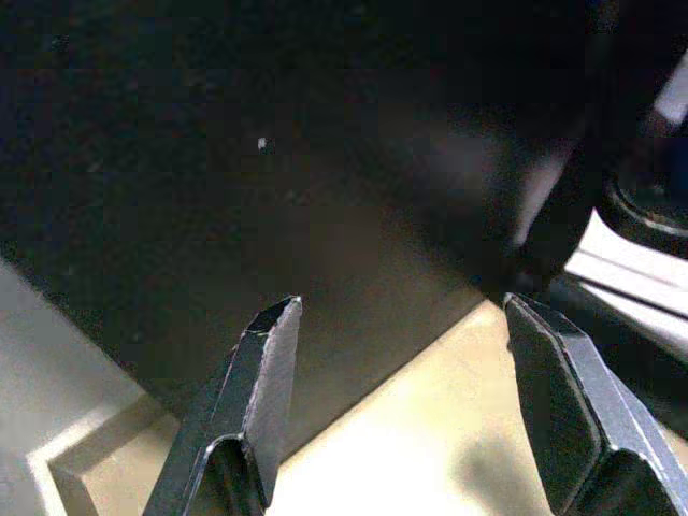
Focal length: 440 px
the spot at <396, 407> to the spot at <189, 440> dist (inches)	28.3
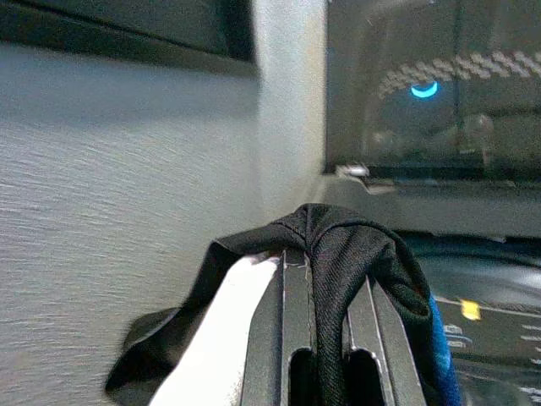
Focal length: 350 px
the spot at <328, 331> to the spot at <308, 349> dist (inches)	0.3
